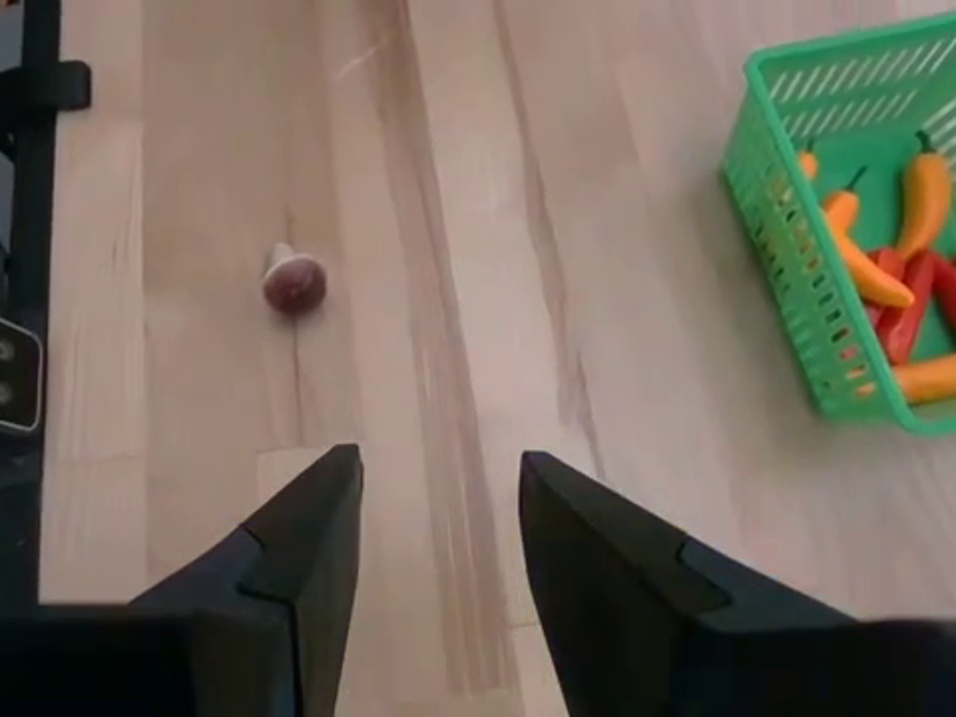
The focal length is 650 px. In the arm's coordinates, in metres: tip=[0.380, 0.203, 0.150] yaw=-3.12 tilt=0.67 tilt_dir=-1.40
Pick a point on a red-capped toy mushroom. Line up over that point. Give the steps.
Red-capped toy mushroom: pixel (295, 281)
Going straight down, the gripper lands at: (462, 524)
Offset right in the image ≈ -0.064 m
Offset up in the image ≈ 0.095 m
Image right, in the arm's axes = (cos(yaw), sin(yaw)) = (cos(-3.12), sin(-3.12)) = (-1.000, -0.022)
Image up, in the arm's axes = (-sin(yaw), cos(yaw)) = (0.022, -1.000)
Move = offset right × image right + offset up × image up = -0.064 × (-1.000, -0.022) + 0.095 × (0.022, -1.000) = (0.066, -0.094) m
Goal = tip + move = (0.380, 0.203) + (0.066, -0.094) = (0.446, 0.109) m
Length of the move = √(0.066² + (-0.094)²) = 0.115 m
Lined up already (within 0.02 m)? 0.115 ≥ 0.02, so no
